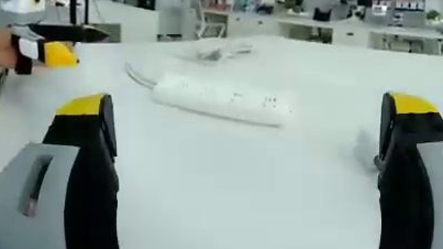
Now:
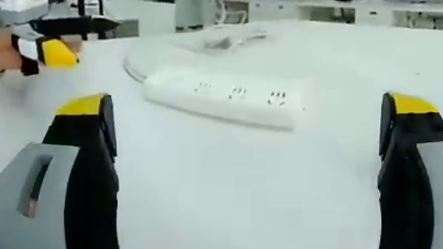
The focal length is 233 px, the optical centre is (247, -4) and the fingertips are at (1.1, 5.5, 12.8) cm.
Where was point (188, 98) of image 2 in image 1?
[196, 101]
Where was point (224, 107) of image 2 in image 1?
[227, 109]
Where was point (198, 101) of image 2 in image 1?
[204, 104]
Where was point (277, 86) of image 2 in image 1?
[269, 94]
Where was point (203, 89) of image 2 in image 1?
[208, 94]
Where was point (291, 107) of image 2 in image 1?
[282, 110]
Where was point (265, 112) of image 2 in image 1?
[261, 114]
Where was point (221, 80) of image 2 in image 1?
[222, 87]
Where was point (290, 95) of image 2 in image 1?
[280, 103]
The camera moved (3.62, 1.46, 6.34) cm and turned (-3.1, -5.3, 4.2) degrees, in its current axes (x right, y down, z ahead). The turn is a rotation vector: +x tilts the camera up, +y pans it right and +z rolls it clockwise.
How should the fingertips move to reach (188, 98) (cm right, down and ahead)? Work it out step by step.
In image 1: (196, 101)
Lens distortion: large, but it mostly cancels out here
Without the rotation = (196, 101) rotated by (3.1, 5.3, -4.2) degrees = (226, 87)
Shift in x = 226 - 188 = 38 px
Pixels from centre = 226 - 247 = -21 px
Depth = (focal length * move right - pixels from centre * move ahead) / shift = (233 * 3.62 - (-21) * 6.34) / 38 = (843.46 - (-133.14)) / 38 = 976.6 / 38 = 25.7 cm
Right of the camera ~ -7.2 cm
Down from the camera ~ 12.3 cm
Offset = (right, down, depth) - fingertips = (-7.2, 12.3, 25.7) - (1.1, 5.5, 12.8) = (-8.3, 6.8, 12.9) cm
Between the fingers? no
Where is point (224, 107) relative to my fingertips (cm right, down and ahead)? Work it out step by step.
In image 1: (227, 109)
Lens distortion: large, but it mostly cancels out here
Without the rotation = (227, 109) rotated by (3.1, 5.3, -4.2) degrees = (256, 94)
Shift in x = 256 - 224 = 32 px
Pixels from centre = 256 - 247 = 9 px
Depth = (focal length * move right - pixels from centre * move ahead) / shift = (233 * 3.62 - 9 * 6.34) / 32 = (843.46 - 57.06) / 32 = 786.4 / 32 = 24.6 cm
Right of the camera ~ -2.7 cm
Down from the camera ~ 12.7 cm
Offset = (right, down, depth) - fingertips = (-2.7, 12.7, 24.6) - (1.1, 5.5, 12.8) = (-3.8, 7.2, 11.8) cm
Between the fingers? no
